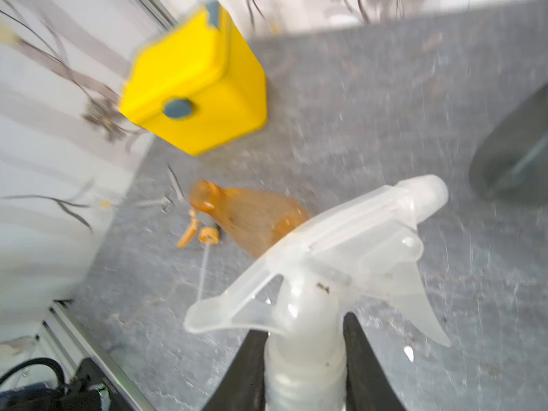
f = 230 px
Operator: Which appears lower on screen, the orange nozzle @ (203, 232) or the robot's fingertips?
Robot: The robot's fingertips are lower in the photo.
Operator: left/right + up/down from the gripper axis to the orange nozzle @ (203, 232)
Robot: It's 172 mm left and 138 mm down in the gripper's frame.
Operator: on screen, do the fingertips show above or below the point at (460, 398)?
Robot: The fingertips appear above the point at (460, 398) in the shot.
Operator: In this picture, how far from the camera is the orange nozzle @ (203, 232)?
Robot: 401 mm or so.
